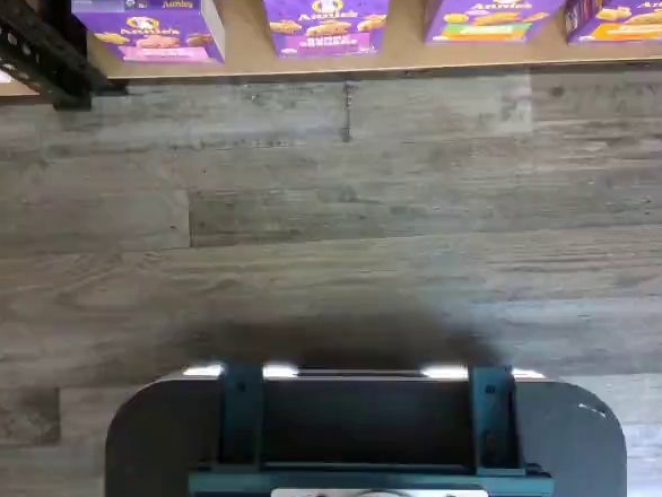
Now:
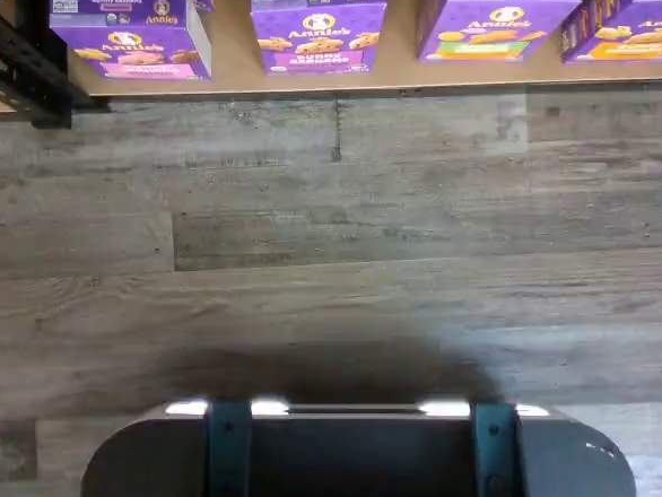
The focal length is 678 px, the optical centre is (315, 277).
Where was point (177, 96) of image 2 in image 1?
[192, 79]
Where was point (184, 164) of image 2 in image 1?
[199, 145]
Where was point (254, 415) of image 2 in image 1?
[266, 377]
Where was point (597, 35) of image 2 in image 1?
[597, 16]
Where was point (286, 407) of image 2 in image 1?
[296, 371]
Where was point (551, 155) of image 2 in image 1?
[555, 134]
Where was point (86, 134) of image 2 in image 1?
[104, 117]
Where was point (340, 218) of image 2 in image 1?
[349, 196]
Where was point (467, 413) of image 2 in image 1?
[465, 375]
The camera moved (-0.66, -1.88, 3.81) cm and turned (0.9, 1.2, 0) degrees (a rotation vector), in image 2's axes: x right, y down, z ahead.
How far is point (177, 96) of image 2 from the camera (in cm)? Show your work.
Same point in image 1: (192, 79)
Lens distortion: small
Without the rotation = (192, 79) rotated by (-0.9, -1.2, 0) degrees = (178, 90)
Disparity in y = 90 - 96 = -6 px, too small to triangulate
Depth ≈ 96.3 cm
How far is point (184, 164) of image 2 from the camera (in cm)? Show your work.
Same point in image 1: (199, 145)
Lens distortion: small
Without the rotation = (199, 145) rotated by (-0.9, -1.2, 0) degrees = (185, 156)
Disparity in y = 156 - 164 = -8 px, too small to triangulate
Depth ≈ 95.9 cm
